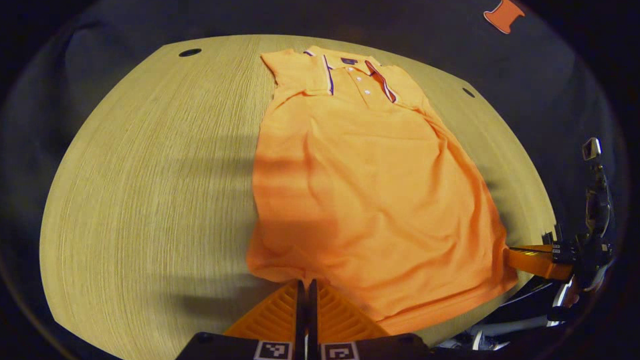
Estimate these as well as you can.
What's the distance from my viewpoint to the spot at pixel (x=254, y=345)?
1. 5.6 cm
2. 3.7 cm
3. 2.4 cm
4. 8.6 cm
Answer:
1.
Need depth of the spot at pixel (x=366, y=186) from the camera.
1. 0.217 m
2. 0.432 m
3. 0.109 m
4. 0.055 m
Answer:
1.
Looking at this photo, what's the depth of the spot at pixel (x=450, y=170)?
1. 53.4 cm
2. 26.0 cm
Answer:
2.
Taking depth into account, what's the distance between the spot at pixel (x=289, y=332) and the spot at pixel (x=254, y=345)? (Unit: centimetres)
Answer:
2.5 cm.
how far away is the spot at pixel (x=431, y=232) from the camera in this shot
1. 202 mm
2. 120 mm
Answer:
1.
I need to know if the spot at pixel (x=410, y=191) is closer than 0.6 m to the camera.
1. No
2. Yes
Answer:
2.
